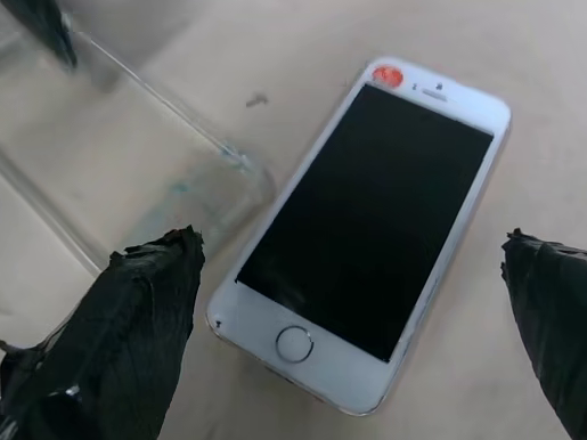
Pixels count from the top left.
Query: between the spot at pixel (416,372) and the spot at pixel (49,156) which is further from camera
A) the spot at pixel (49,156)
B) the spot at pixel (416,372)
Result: A)
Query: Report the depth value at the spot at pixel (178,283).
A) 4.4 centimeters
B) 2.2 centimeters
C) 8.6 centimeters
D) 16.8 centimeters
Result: C)
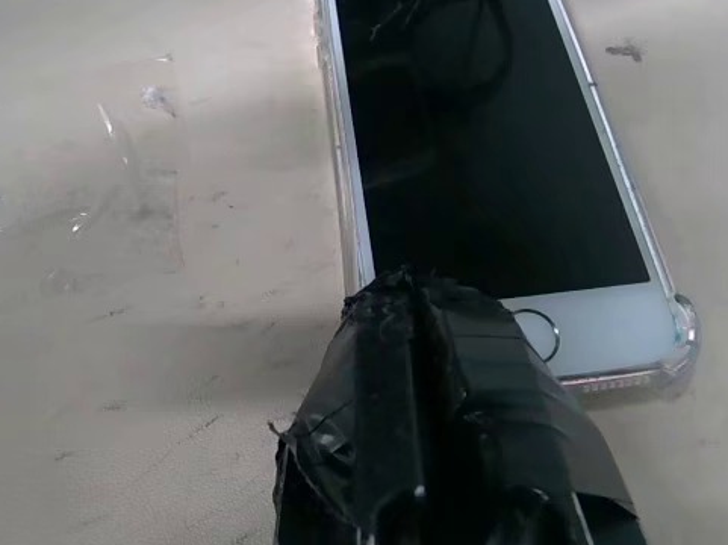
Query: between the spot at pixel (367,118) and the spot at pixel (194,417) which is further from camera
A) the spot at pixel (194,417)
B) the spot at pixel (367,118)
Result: B)
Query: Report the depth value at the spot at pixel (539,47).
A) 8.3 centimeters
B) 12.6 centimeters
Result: B)
